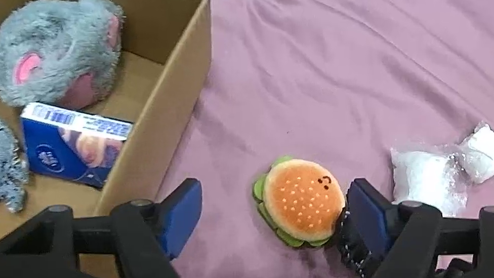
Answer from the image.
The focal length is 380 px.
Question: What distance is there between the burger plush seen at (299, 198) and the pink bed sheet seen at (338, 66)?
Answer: 5.2 in

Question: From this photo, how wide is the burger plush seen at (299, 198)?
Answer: 2.2 in

